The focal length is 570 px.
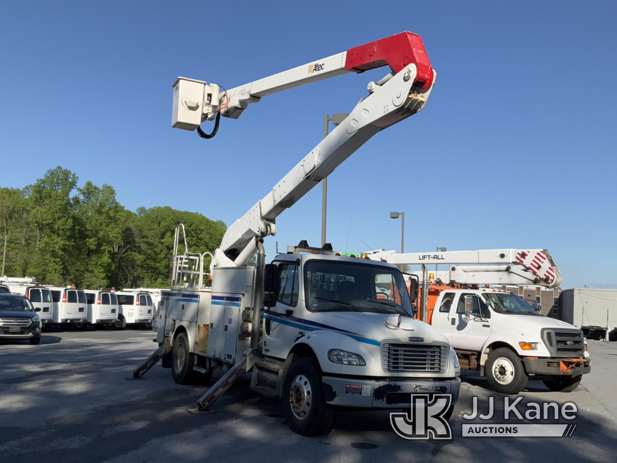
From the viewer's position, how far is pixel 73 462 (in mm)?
5906

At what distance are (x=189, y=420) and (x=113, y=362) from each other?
25.0 feet

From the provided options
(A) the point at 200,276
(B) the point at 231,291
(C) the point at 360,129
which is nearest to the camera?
(C) the point at 360,129

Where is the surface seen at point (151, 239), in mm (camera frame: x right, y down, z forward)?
(-19336, 1042, 70312)

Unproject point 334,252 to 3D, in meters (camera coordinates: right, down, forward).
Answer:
(0.44, 0.36, 9.57)

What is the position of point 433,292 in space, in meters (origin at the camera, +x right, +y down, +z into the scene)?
(3.42, 1.67, 15.63)

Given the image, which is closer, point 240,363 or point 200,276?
point 240,363

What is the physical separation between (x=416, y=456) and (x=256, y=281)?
3.73 meters

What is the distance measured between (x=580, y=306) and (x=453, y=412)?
38.1 m

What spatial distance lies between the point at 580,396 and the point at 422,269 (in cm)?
459

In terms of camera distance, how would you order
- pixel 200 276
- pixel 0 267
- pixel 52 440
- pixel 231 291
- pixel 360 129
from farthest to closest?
1. pixel 0 267
2. pixel 200 276
3. pixel 231 291
4. pixel 360 129
5. pixel 52 440

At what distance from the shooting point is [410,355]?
24.0 feet

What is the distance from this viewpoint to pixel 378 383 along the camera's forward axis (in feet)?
22.9

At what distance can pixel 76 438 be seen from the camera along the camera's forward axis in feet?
22.5

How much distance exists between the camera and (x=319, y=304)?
8180 millimetres

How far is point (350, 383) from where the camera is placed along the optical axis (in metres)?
6.93

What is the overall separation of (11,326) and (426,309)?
1493cm

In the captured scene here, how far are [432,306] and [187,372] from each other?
719 cm

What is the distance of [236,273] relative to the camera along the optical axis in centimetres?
1001

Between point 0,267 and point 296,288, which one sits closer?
point 296,288

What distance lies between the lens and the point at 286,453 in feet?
21.3

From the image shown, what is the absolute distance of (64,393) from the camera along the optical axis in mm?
9781
